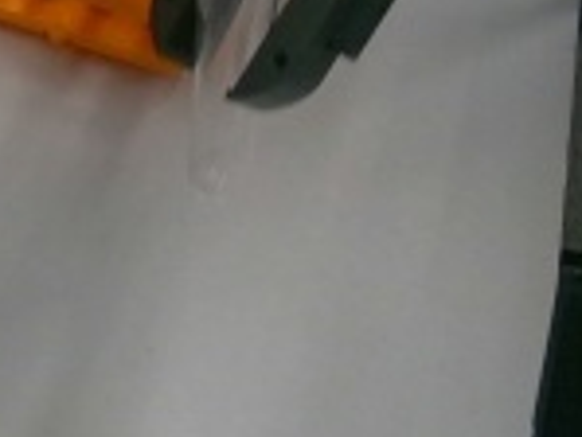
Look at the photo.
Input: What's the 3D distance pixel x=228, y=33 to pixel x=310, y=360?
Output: It's about 157 mm.
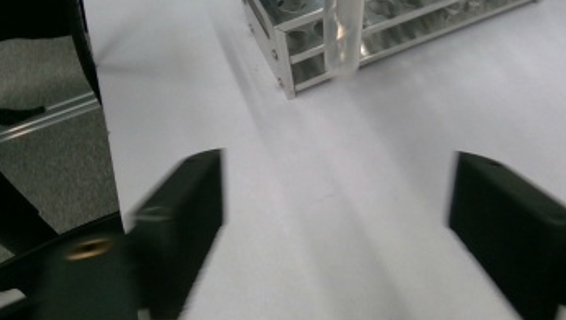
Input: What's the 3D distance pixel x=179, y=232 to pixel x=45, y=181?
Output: It's about 1219 mm.
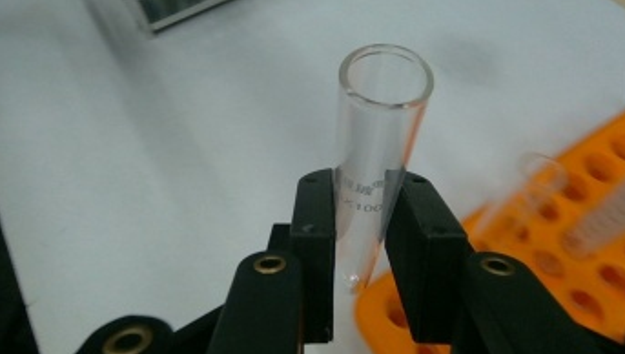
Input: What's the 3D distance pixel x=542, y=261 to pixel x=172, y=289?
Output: It's about 198 mm.
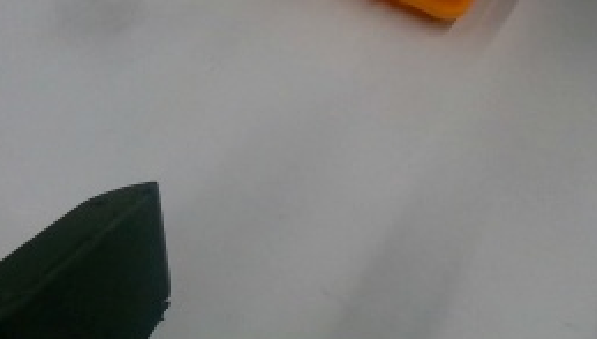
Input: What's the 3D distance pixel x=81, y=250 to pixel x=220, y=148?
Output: It's about 195 mm.
